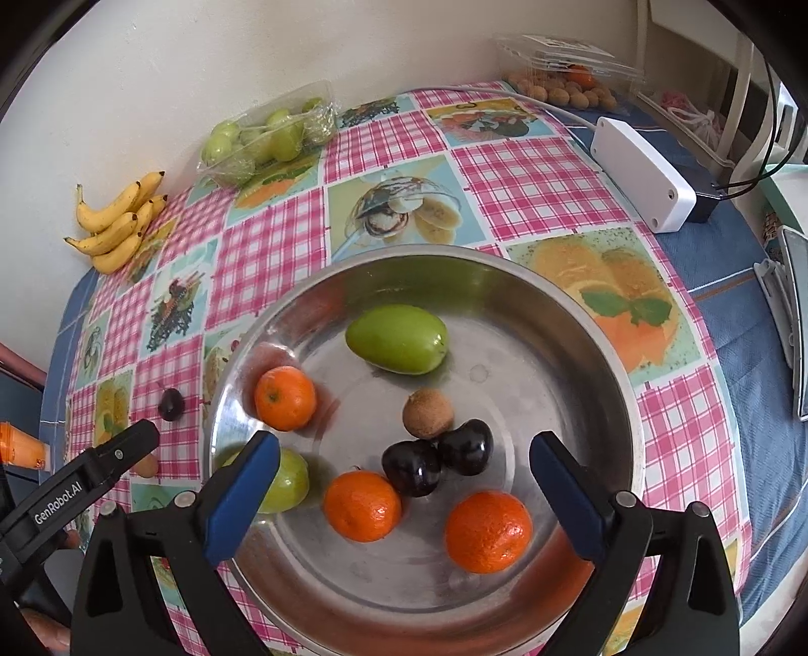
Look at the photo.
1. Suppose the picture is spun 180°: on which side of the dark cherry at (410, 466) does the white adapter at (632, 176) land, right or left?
Left.
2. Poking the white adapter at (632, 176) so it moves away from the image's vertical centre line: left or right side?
Left.
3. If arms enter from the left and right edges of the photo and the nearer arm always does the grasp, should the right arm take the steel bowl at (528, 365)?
Yes.
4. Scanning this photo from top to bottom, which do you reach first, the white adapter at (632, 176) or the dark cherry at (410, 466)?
The white adapter.
